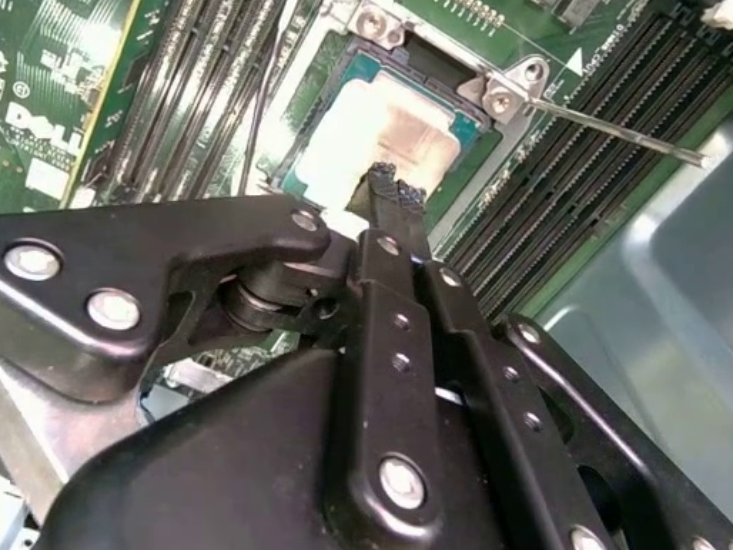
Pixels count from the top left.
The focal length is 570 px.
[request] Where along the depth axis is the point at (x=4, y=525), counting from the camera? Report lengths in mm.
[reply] 231
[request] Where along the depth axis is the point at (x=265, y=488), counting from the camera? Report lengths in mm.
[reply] 61
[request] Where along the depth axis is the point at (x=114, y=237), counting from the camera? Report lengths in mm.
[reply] 79
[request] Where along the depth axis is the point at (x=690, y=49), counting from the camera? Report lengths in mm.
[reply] 170
